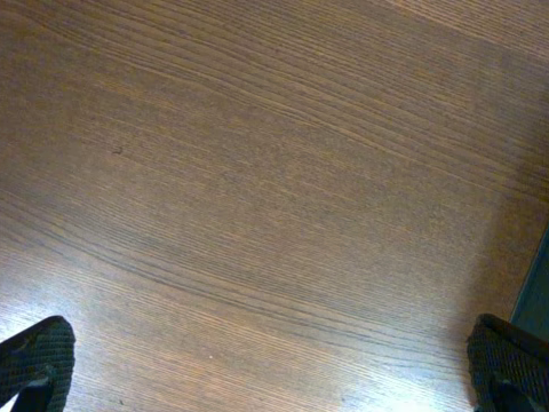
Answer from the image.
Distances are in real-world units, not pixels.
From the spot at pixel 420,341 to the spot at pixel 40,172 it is 14 in.
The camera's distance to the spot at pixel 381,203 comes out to 12 in.
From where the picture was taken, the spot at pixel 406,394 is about 13 in away.
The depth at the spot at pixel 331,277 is 12 in.
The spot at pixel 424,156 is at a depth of 11 in.
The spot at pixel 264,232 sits 12 in from the camera.
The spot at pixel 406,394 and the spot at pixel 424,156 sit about 8 in from each other.
